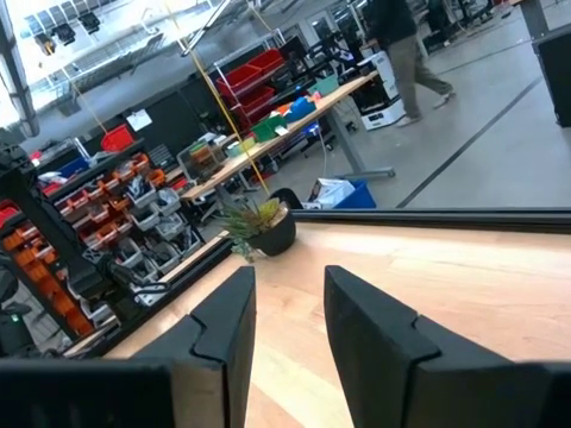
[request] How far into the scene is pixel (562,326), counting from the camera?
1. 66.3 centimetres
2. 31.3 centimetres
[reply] 2. 31.3 centimetres
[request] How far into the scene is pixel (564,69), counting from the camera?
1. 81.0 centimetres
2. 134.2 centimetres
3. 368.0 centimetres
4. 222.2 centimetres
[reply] 4. 222.2 centimetres
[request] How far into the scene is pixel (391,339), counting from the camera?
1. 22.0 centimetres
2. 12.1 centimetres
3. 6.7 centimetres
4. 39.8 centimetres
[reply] 3. 6.7 centimetres
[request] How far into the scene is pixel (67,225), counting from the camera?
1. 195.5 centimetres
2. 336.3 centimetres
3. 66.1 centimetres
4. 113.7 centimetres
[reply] 3. 66.1 centimetres
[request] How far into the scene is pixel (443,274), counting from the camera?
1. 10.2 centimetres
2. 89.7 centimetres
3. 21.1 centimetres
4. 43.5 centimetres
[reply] 4. 43.5 centimetres
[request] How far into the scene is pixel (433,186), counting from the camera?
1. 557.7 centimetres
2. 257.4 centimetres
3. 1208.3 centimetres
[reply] 2. 257.4 centimetres
